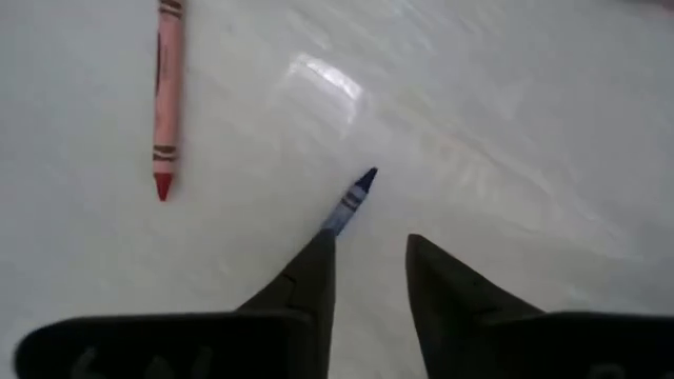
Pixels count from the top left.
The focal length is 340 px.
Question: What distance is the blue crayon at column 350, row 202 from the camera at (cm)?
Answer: 15.6

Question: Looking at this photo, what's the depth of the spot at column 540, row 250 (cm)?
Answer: 17.2

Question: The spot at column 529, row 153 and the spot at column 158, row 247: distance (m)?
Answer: 0.181

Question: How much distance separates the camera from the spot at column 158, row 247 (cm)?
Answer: 14.9

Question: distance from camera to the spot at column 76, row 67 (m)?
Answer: 0.143

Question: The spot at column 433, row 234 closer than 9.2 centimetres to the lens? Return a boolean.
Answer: False

